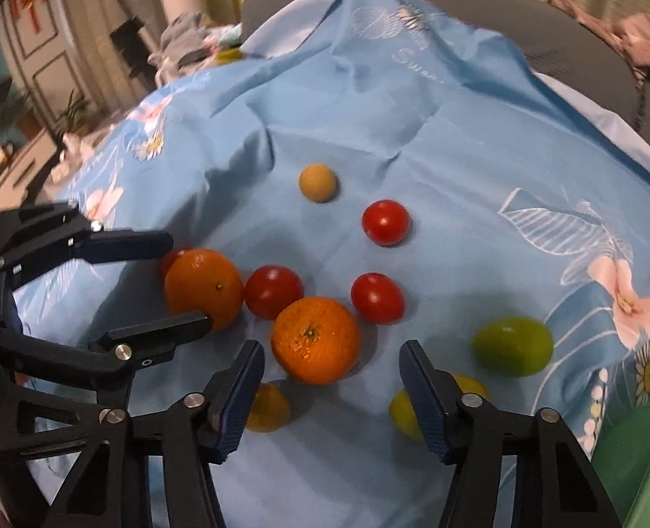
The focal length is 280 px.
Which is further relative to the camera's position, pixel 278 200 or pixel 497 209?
pixel 278 200

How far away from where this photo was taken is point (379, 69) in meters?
0.325

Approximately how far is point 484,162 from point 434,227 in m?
0.088

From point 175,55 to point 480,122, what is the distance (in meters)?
0.615

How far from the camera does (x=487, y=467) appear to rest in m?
0.045

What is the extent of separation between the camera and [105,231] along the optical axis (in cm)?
11.6

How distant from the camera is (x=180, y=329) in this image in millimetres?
110

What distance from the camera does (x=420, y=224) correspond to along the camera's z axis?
0.180m

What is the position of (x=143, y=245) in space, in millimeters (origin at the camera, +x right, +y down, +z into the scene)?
(-100, -11, 133)

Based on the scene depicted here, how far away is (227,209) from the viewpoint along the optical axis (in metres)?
0.202

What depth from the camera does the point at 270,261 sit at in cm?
18.0

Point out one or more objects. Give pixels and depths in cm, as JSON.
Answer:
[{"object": "yellow fruit", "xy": [269, 407], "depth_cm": 11.3}]

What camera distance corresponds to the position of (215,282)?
0.443ft

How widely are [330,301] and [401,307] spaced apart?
37 mm

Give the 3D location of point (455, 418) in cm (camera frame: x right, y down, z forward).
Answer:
(3.8, 4.5, 6.7)

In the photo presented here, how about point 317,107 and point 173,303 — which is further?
point 317,107

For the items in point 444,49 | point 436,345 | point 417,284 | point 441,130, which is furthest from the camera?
point 444,49

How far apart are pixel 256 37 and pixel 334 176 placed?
44.7cm
